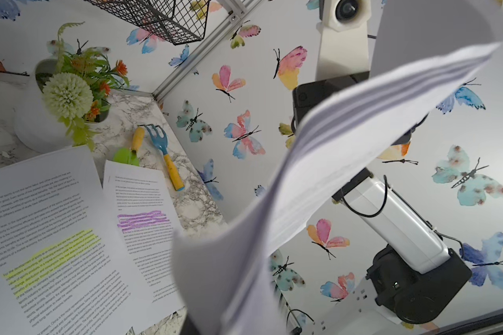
**Does the TCP fall short of the sheet near (30, 236) after 30 cm along its heading? (Y/N)**
N

**Should the hand be moved left or right to match up with the sheet near (30, 236)?**
left

